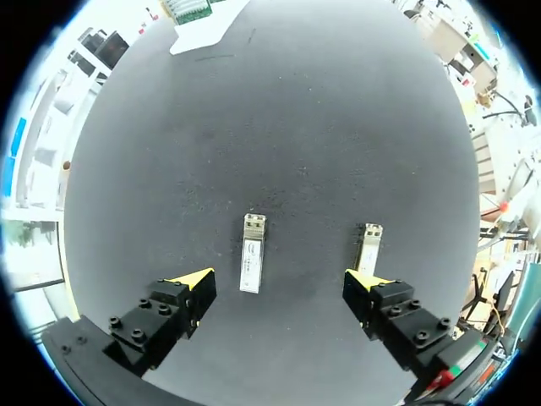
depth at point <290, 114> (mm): 131
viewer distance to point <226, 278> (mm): 120
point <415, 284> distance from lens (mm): 113
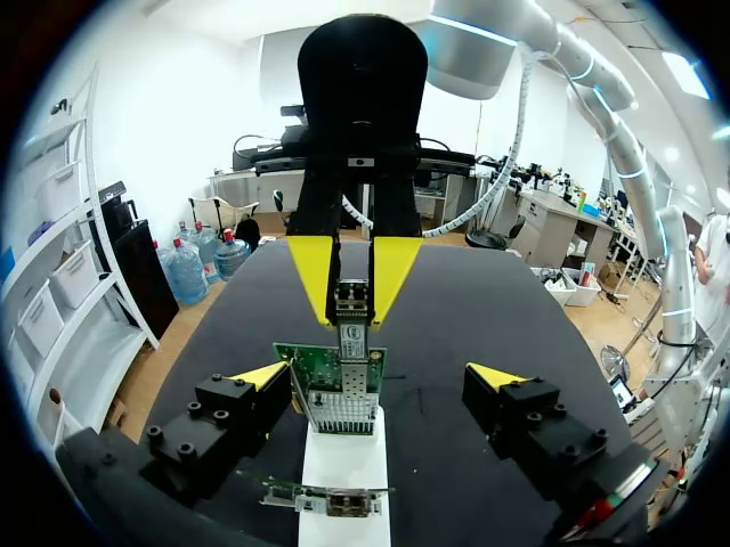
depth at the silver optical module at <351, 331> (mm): 123
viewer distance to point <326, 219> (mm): 131
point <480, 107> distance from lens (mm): 2053
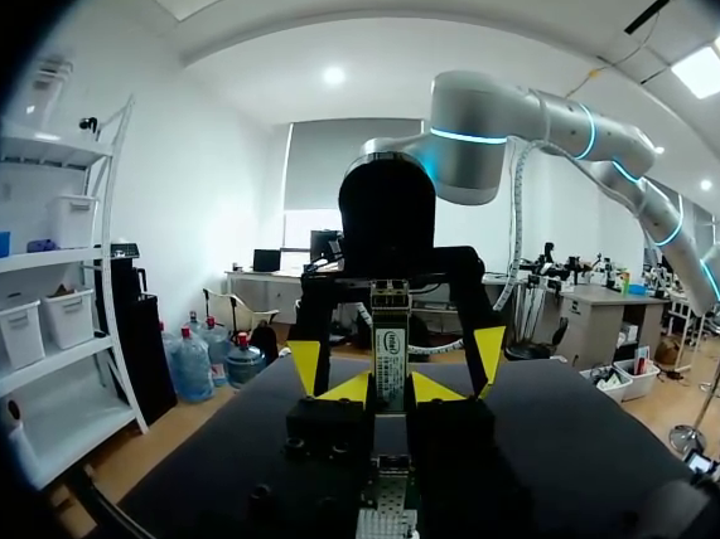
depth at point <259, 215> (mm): 3045
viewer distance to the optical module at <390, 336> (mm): 109
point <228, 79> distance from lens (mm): 1736
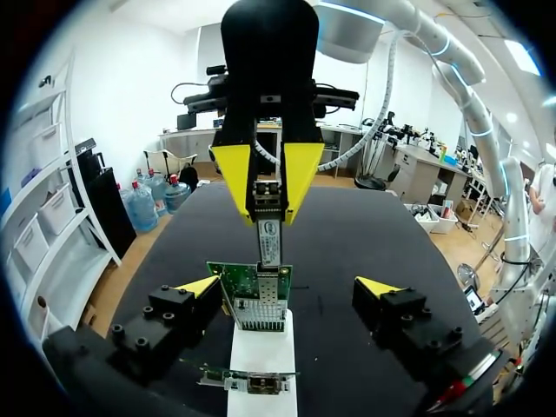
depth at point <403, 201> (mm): 1640
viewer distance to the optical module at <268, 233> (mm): 118
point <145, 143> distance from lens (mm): 1701
